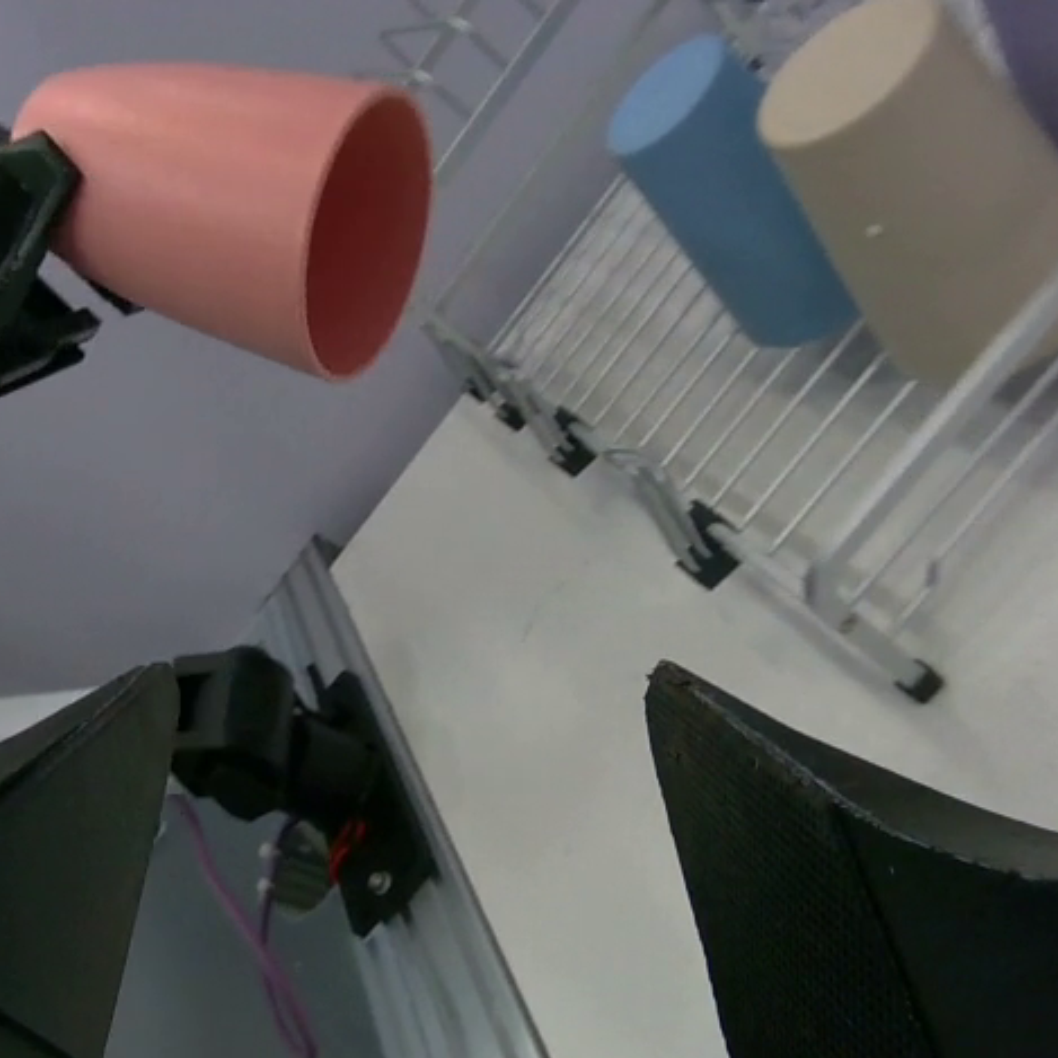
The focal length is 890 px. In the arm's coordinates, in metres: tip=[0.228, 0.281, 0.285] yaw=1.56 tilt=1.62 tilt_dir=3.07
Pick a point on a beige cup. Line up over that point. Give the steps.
Beige cup: pixel (935, 190)
Spot straight below the gripper: (1039, 1010)
Gap right in the picture ≈ 0.113 m (measured parallel to the ground, though from here the point appears left of the landing spot)
Gap up in the picture ≈ 0.191 m
Picture right, in the arm's axes = (cos(yaw), sin(yaw)) = (cos(1.56), sin(1.56)) = (0.011, 1.000)
Picture up, in the arm's axes = (-sin(yaw), cos(yaw)) = (-1.000, 0.011)
Move = gap right * picture right + gap up * picture up = 0.113 * (0.011, 1.000) + 0.191 * (-1.000, 0.011) = (-0.190, 0.115) m
New position = tip + move = (0.228, 0.281) + (-0.190, 0.115) = (0.038, 0.396) m
Length of the move = sqrt((-0.190)^2 + 0.115^2) = 0.222 m
Already lined up (within 0.02 m)? 0.222 >= 0.02, so no
